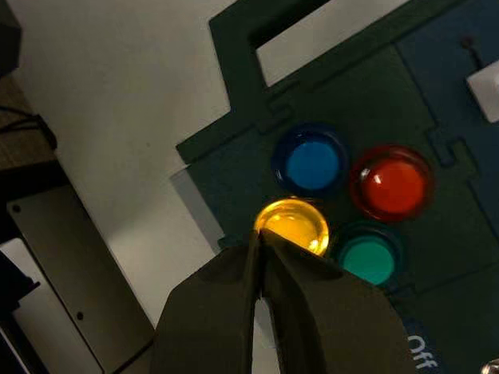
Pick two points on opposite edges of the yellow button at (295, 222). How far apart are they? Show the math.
Physical size ≈ 3.1 cm
Edges: (261, 210), (329, 235)
Size in the image = sqrt((329 - 261)^2 + (235 - 210)^2) = 72 px
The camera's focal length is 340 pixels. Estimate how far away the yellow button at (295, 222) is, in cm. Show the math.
Distance = focal length * physical size / size in the image = 340 * 3.1 / 72 = 14.6 cm
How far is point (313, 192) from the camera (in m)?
0.139
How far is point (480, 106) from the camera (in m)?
0.125
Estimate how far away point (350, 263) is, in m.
0.140
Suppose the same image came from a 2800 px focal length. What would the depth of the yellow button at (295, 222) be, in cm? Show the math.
Distance = focal length * physical size / size in the image = 2800 * 3.1 / 72 = 120.6 cm
